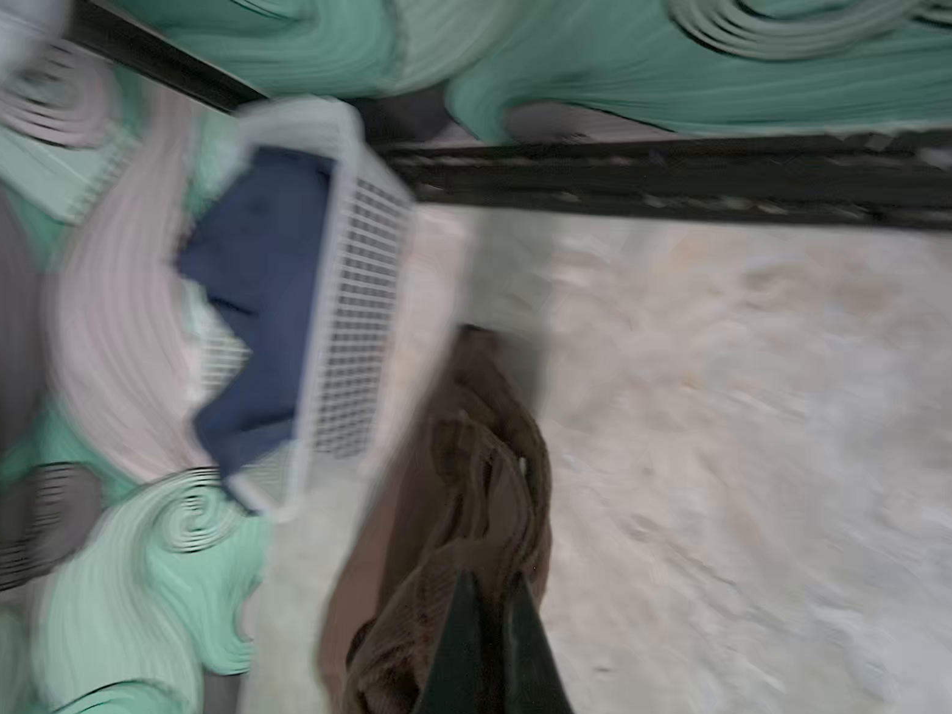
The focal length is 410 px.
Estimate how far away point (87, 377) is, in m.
0.43
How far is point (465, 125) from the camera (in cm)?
40.8
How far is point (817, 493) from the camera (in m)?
0.23
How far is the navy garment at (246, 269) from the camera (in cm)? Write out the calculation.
True span ≈ 31.7 cm
Opposite edges: (219, 468), (264, 148)
Span in the image = sqrt((264 - 219)^2 + (468 - 148)^2) = 323 px
Depth = focal length * true span / span in the image = 410 * 31.7 / 323 = 40.2 cm
